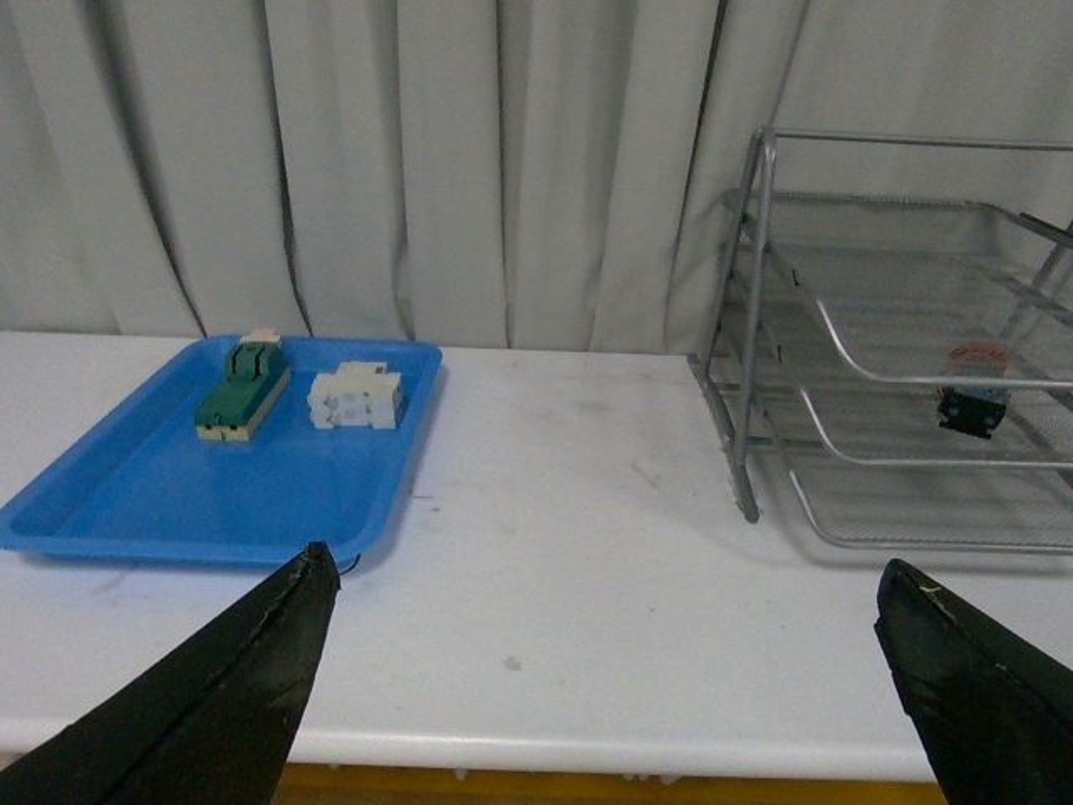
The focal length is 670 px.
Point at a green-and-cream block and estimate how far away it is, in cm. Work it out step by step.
Position in the image: (240, 391)
Opposite edges: (220, 378), (272, 405)
Span in the image = √((272 - 220)² + (405 - 378)²) = 59 px
True span ≈ 5.2 cm
Depth = focal length · true span / span in the image = 670 · 5.2 / 59 = 59.1 cm
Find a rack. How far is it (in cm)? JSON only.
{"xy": [746, 440], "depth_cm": 55.4}
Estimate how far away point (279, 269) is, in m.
0.701
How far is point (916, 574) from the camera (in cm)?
9.3
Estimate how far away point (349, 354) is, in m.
0.695
